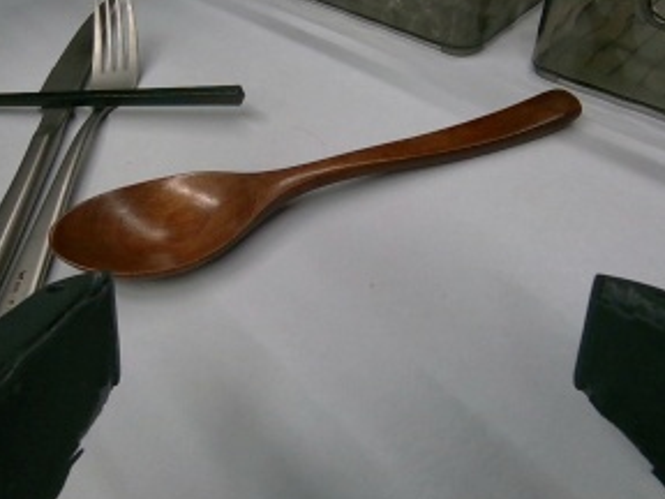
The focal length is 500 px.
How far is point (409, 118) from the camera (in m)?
0.188
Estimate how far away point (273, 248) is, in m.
0.161
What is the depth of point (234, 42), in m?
0.242
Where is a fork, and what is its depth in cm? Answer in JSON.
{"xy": [116, 42], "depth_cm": 25.6}
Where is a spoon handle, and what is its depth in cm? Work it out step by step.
Pixel: (541, 114)
Endpoints: (281, 191), (578, 104)
Size in pixels = sqrt((578 - 281)^2 + (191 - 104)^2) = 309 px
True size: about 10.7 cm
Distance from the camera = focal length * true size / size in pixels = 500 * 10.7 / 309 = 17.3 cm
